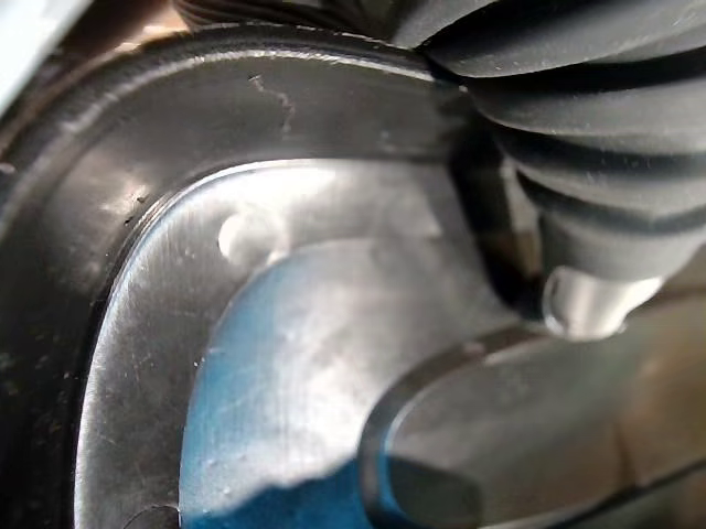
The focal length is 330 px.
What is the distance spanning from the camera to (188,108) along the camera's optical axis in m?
0.062

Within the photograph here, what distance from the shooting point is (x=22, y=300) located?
58 mm

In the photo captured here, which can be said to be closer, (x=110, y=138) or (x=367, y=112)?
(x=110, y=138)

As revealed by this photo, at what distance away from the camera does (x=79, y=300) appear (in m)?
0.067

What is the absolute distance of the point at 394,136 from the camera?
10.1cm

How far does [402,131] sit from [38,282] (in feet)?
0.298

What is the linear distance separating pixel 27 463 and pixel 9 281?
1.64 inches

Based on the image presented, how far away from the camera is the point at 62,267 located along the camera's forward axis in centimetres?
6.1

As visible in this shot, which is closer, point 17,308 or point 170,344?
point 17,308

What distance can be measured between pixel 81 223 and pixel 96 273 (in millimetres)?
13

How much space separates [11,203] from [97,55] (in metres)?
0.084

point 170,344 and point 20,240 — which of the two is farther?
point 170,344

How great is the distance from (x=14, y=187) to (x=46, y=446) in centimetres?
5.9

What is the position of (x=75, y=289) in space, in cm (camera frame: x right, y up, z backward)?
(-5.7, -0.3, -6.5)

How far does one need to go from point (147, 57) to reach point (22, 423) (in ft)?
0.239

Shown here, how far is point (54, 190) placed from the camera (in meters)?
0.052

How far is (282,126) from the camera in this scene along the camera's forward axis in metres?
0.080

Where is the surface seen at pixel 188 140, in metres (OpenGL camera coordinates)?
(-0.036, 0.027, -0.068)

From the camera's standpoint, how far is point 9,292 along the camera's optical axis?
0.184 ft

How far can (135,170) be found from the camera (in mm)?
66

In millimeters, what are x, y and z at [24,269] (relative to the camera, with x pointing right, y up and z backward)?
(-54, 1, -52)
